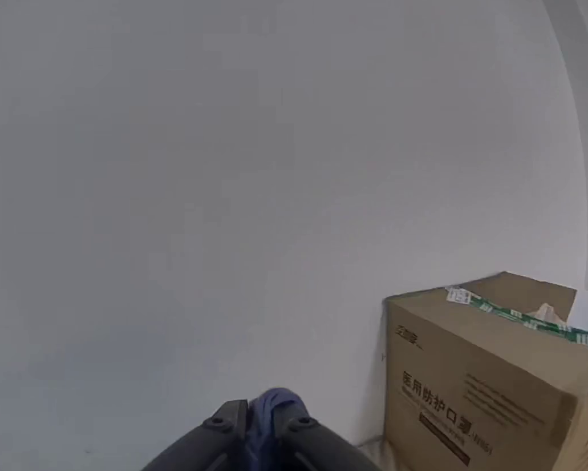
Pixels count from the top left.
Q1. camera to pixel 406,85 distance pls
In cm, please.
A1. ~86.0 cm.

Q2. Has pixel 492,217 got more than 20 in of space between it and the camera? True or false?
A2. True.

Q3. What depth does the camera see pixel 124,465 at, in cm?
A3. ~68.0 cm.

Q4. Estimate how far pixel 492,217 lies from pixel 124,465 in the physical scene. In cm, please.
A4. ~141.3 cm.

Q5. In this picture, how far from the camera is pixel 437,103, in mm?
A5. ~894 mm.

